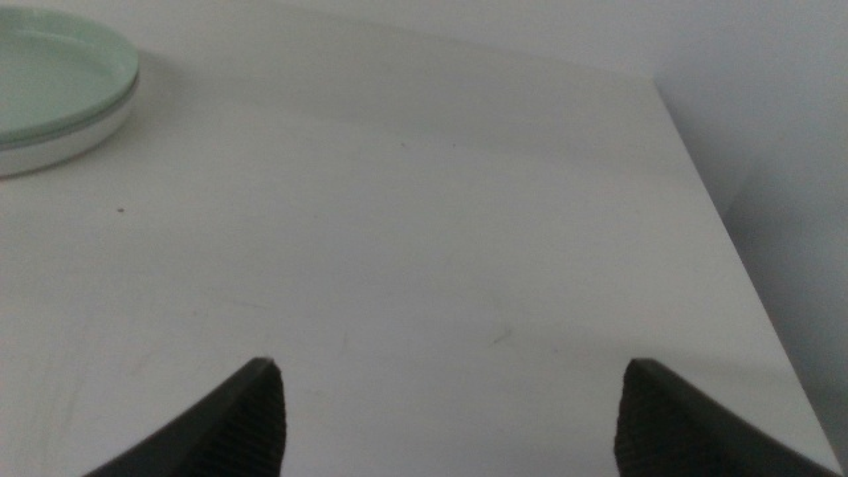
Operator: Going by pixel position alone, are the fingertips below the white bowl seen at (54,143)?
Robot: yes
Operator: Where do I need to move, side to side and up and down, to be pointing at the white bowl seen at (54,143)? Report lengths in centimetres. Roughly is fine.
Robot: 22 to the left / 1 up
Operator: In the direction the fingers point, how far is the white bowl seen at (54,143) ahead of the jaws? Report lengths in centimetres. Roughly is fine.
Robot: 24
